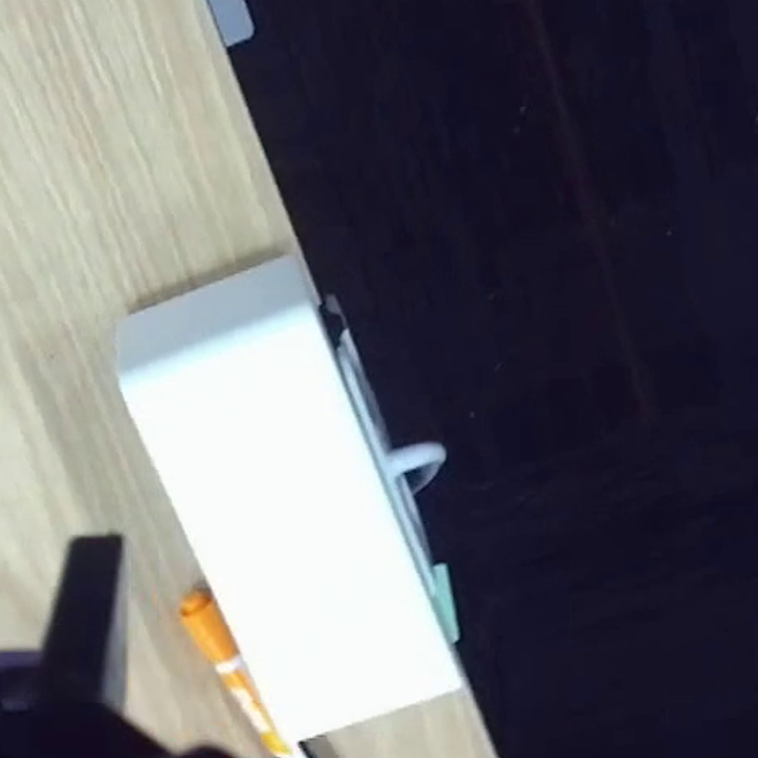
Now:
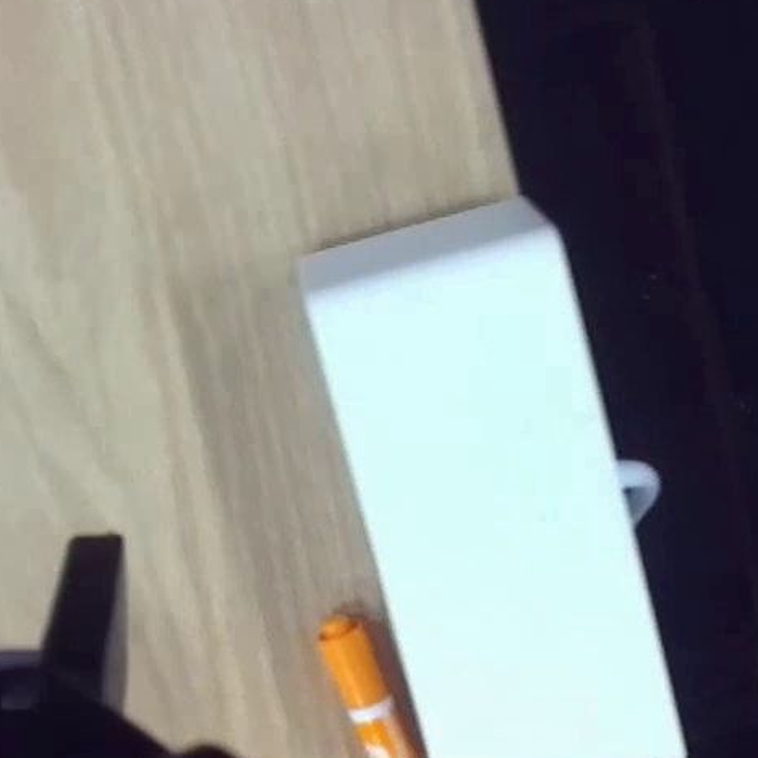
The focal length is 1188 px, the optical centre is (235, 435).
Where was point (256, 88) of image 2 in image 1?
[62, 175]
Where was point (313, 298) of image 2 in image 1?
[126, 378]
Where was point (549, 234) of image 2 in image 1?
[308, 306]
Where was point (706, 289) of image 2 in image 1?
[571, 118]
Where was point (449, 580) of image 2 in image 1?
[269, 578]
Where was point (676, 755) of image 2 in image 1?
[460, 683]
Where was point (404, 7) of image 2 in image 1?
[177, 92]
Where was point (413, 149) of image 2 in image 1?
[204, 212]
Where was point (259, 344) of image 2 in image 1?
[100, 386]
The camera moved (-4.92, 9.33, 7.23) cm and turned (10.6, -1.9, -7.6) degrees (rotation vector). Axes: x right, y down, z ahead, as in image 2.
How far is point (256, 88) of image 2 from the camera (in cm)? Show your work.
Match in image 1: (62, 175)
Lens distortion: small
Without the rotation = (62, 175) rotated by (-10.6, 1.9, 7.6) degrees = (126, 381)
Shift in y = 381 − 88 = 293 px
Pixels from centre = 381 − 435 = -54 px
Depth = (focal length × move down − pixels from centre × move ahead) / shift = (1188 × 9.33 − (-54) × 7.23) / 293 = (11084.04 − (-390.42)) / 293 = 11474.46 / 293 = 39.2 cm
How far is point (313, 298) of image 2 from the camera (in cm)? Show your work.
Match in image 1: (126, 378)
Lens distortion: small
Without the rotation = (126, 378) rotated by (-10.6, 1.9, 7.6) degrees = (159, 587)
Shift in y = 587 − 298 = 289 px
Pixels from centre = 587 − 435 = 152 px
Depth = (focal length × move down − pixels from centre × move ahead) / shift = (1188 × 9.33 − 152 × 7.23) / 289 = (11084.04 − 1098.96) / 289 = 9985.08 / 289 = 34.6 cm
